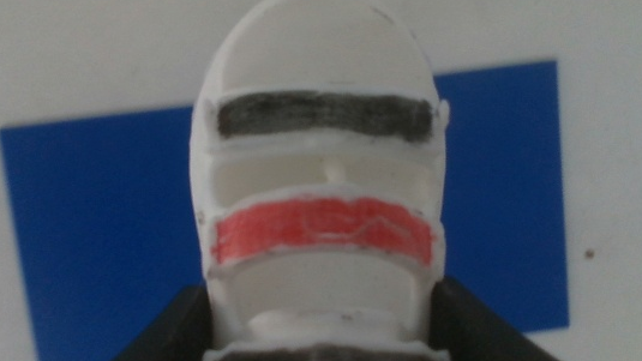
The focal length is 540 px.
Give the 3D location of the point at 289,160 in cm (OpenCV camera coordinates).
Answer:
(-0.6, -0.4, 10.7)

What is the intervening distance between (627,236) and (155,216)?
0.561 feet

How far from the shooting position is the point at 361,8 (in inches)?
4.65

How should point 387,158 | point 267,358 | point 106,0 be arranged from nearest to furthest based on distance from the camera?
1. point 267,358
2. point 387,158
3. point 106,0

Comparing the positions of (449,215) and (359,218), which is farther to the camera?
(449,215)

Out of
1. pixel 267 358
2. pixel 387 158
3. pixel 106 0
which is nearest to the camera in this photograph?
pixel 267 358

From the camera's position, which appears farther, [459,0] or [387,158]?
[459,0]

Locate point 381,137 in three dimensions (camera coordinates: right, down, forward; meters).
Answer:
(0.012, -0.009, 0.110)

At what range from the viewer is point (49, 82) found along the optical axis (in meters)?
0.188

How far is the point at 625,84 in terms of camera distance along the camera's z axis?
0.195 meters

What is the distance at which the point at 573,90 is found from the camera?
0.638ft

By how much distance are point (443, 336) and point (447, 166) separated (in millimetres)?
99

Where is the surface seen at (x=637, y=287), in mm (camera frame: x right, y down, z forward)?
(117, 40, 204)

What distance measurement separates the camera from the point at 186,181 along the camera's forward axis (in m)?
0.192

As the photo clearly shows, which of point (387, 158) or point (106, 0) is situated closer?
point (387, 158)

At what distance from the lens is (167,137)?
19.0cm

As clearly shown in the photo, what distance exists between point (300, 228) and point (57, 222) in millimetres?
126

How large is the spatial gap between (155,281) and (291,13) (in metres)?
0.120

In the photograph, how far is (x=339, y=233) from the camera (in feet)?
0.334

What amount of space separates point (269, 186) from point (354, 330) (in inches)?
1.27

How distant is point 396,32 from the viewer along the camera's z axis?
0.185 meters

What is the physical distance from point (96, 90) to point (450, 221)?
134 millimetres

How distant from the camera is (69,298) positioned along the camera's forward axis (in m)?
0.194
